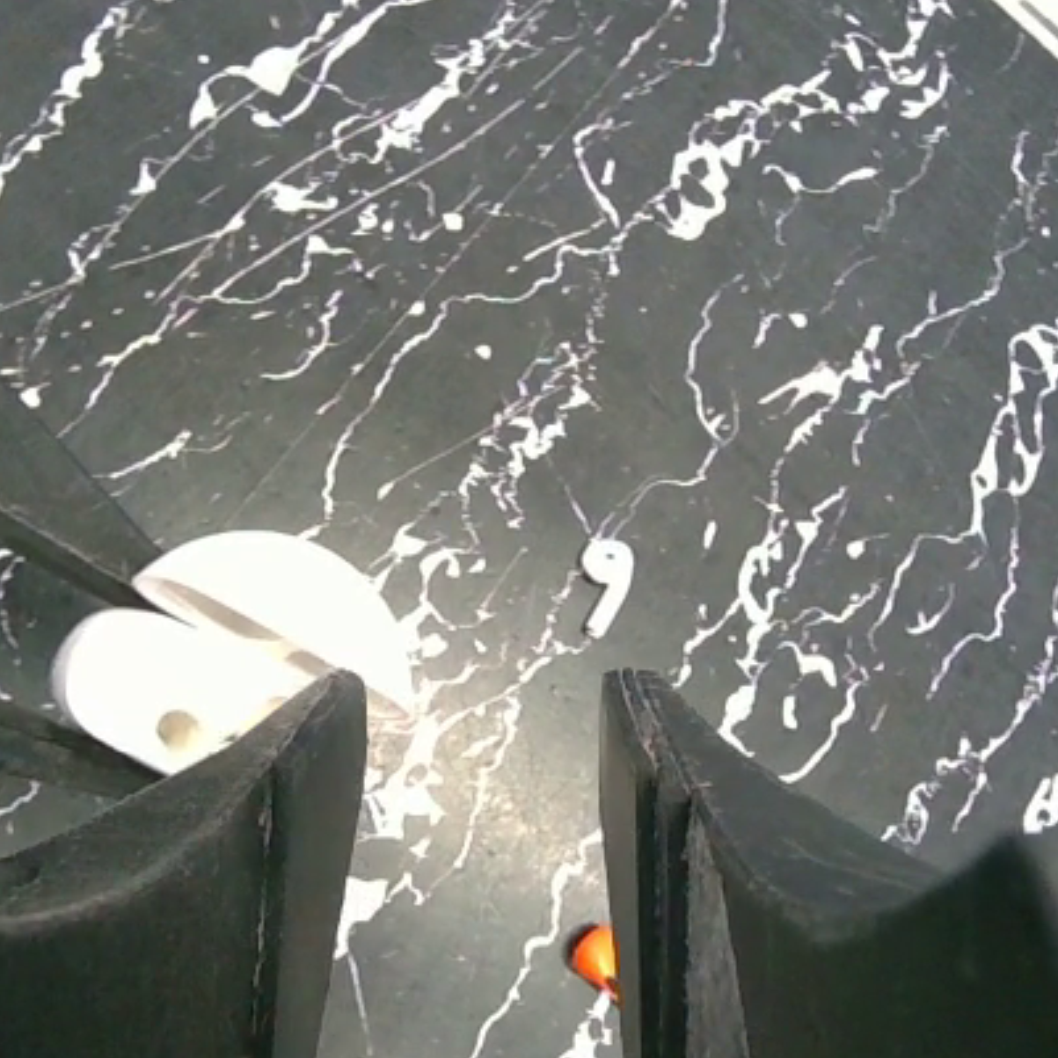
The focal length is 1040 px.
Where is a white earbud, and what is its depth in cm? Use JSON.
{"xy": [608, 563], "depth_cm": 35.1}
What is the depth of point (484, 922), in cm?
32.8
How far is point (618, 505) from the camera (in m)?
0.364
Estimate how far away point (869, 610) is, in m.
0.384
